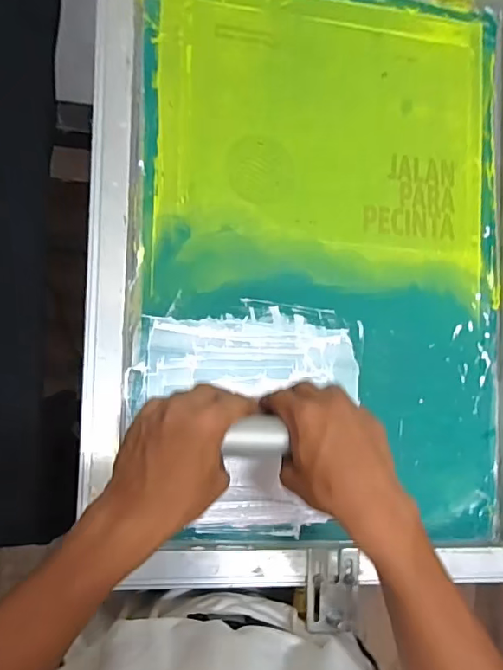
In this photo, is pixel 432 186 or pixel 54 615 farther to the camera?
pixel 432 186

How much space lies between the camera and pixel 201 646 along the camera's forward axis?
32.5 cm

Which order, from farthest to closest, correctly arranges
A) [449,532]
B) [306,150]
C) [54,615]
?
[306,150] → [449,532] → [54,615]

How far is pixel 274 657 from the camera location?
13.18 inches

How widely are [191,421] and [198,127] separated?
0.347 m

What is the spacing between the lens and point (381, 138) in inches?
23.74

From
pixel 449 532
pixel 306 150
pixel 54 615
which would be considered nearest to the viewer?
pixel 54 615

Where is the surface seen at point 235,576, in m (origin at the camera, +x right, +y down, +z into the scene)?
(-0.015, 0.228, 0.455)

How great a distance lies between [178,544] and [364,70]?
1.740ft

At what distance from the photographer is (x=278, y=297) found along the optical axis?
54.8 cm

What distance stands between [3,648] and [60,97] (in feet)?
1.808

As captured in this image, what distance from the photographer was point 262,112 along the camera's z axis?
0.591 metres

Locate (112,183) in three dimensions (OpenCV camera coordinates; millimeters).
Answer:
(-128, -134, 523)

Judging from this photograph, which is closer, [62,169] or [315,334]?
[315,334]

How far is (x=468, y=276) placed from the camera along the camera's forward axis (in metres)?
0.585

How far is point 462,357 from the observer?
56.1 centimetres

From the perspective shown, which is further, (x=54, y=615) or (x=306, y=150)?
(x=306, y=150)

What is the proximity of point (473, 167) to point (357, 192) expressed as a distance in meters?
0.140

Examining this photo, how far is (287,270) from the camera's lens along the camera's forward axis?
556 millimetres

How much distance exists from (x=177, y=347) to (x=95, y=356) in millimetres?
79

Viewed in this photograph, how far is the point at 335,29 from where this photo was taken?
62.3 cm

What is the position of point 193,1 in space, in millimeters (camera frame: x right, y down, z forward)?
(-58, -329, 610)

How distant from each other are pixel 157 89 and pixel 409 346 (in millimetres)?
366
